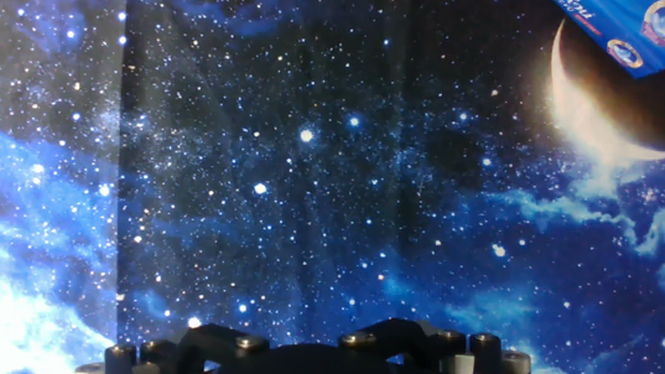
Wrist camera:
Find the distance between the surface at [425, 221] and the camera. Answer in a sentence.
Along the camera's viewing axis, the surface at [425, 221] is 435 millimetres out.
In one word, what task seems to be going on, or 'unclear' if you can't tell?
Unclear
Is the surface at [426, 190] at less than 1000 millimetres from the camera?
Yes
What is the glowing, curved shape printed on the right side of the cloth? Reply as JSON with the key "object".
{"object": "crescent moon"}
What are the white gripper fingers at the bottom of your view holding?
The gripper is mostly black, and no held object is visible.
